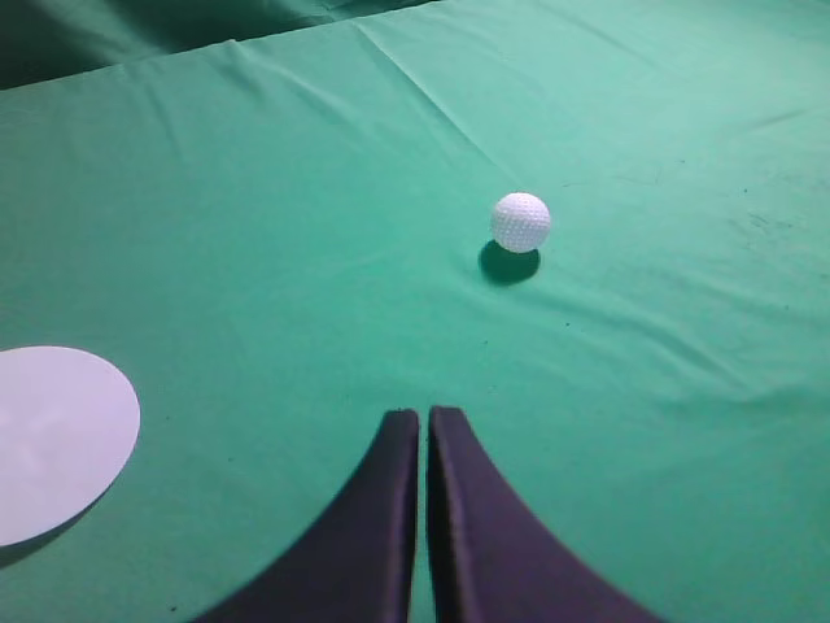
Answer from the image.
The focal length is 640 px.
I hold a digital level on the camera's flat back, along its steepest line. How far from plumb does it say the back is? 48 deg.
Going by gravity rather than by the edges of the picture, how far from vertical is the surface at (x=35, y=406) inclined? 84 deg.
